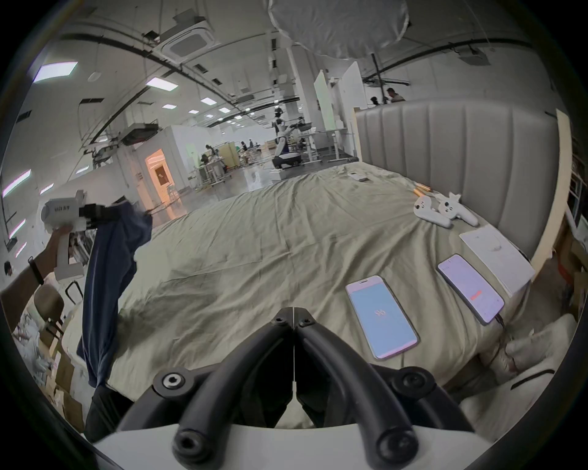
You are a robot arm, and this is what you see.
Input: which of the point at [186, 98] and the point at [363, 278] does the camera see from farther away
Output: the point at [186, 98]
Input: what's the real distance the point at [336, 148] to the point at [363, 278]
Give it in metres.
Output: 3.97 metres
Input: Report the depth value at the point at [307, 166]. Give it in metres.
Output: 3.76 metres
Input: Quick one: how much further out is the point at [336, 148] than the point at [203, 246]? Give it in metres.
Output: 3.00 metres
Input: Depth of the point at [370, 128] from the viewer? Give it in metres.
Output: 0.79 metres
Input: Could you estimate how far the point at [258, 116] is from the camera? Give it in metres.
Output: 6.04 metres
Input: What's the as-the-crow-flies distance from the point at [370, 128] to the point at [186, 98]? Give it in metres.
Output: 8.25 metres
